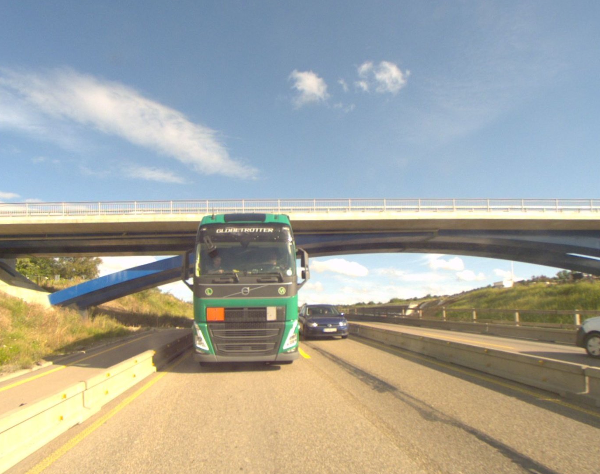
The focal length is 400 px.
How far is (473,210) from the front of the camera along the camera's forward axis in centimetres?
3048

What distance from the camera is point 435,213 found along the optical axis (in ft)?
98.3

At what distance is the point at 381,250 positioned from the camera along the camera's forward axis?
3802 cm

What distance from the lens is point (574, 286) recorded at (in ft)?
211

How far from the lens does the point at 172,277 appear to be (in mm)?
33548

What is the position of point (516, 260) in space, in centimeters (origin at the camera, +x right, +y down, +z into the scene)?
(2003, 253, 4072)

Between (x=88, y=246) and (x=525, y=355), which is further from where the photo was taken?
(x=88, y=246)

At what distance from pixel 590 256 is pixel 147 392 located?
43.3 meters

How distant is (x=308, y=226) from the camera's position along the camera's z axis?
29.8m

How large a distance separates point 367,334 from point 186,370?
8.77 meters

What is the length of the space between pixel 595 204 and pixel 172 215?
97.9ft

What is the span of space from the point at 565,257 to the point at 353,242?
20.6 metres

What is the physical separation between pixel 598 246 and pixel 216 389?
119ft

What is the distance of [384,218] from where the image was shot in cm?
2927

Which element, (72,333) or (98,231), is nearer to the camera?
(72,333)

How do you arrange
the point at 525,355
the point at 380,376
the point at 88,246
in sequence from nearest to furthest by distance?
the point at 380,376, the point at 525,355, the point at 88,246

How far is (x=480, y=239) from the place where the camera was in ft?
110

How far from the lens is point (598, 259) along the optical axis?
130 ft

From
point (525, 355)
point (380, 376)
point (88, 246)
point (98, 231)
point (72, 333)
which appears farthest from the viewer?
point (88, 246)

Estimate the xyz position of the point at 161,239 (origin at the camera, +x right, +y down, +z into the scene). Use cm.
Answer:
(-1047, 18, 2917)

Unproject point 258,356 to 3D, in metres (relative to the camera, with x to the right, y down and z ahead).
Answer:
(-0.93, 2.60, 8.33)

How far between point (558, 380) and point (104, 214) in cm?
2705

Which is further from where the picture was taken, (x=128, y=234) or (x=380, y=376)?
(x=128, y=234)
